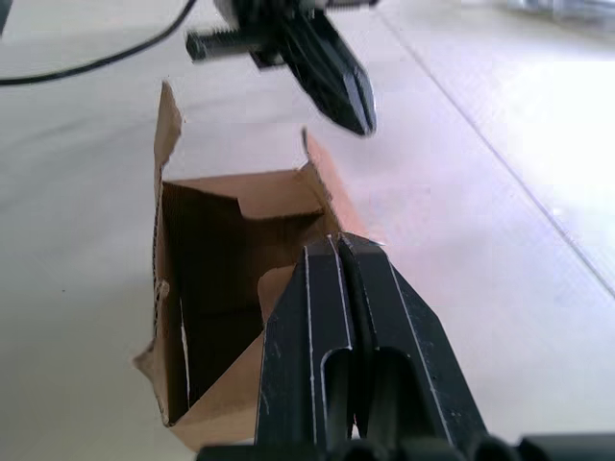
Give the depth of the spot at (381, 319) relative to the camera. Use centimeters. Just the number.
6.3
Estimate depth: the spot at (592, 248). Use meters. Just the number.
0.222
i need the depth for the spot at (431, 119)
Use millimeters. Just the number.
290
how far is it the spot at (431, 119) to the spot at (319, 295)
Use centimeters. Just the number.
26.1
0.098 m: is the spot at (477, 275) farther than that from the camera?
yes
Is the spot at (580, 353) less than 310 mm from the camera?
yes
